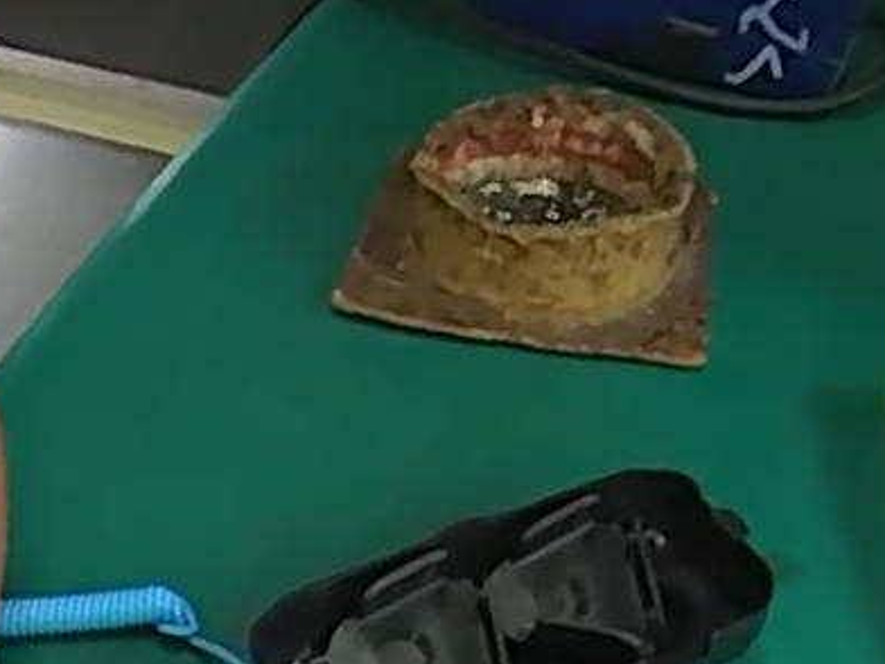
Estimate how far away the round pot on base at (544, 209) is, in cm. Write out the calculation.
Opposite edges: (333, 289), (710, 289)
True size ≈ 11.6 cm
Apparent size = 710 - 333 = 377 px
Focal length ≈ 1490 px
Distance = focal length * true size / apparent size = 1490 * 11.6 / 377 = 45.8 cm
